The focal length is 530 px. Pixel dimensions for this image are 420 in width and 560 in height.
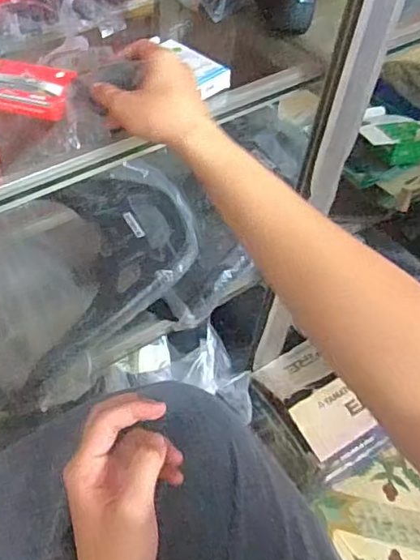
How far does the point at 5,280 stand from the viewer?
30.67 inches

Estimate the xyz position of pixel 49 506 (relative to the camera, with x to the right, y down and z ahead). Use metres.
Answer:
(-0.128, 0.174, 0.433)

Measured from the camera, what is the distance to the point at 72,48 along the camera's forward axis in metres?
0.548

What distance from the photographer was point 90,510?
374 millimetres

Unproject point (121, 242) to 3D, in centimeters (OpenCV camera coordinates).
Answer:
(-13.4, -5.8, 77.9)

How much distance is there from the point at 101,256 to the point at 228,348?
15.86 inches

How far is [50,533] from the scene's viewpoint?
0.421m

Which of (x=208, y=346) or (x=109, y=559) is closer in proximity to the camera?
(x=109, y=559)

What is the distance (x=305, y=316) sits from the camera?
0.402m

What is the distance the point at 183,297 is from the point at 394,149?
0.496m

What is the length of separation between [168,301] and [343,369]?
435mm

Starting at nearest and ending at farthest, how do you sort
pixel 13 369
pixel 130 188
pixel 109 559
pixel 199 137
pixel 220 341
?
pixel 109 559 → pixel 199 137 → pixel 13 369 → pixel 130 188 → pixel 220 341

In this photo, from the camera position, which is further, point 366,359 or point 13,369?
point 13,369

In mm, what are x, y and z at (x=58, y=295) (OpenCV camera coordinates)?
(-220, 20, 754)

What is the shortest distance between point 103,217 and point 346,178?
48.2cm

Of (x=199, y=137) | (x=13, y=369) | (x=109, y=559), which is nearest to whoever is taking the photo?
(x=109, y=559)

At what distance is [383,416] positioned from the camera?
0.385 metres

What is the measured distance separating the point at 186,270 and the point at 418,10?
86.1 cm

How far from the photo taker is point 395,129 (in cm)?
101.2

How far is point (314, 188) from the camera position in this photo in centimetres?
68.4

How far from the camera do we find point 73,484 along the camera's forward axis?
0.383 meters

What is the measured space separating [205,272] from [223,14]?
35.9 cm

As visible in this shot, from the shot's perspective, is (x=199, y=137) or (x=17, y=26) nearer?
(x=199, y=137)
